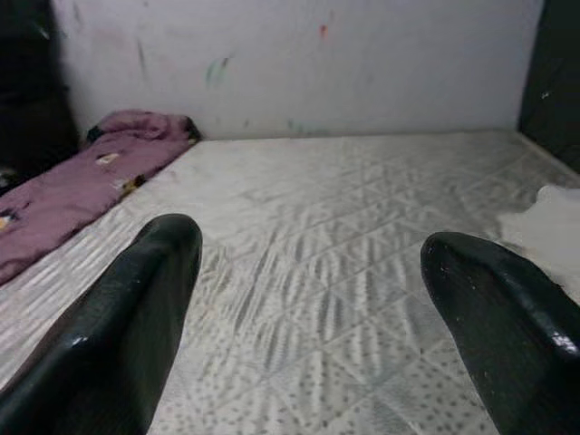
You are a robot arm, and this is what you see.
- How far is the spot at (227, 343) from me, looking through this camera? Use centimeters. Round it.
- ~57 cm
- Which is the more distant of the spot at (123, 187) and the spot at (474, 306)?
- the spot at (123, 187)
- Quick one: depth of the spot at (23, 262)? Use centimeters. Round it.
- ~81 cm
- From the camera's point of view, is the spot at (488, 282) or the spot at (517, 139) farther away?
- the spot at (517, 139)
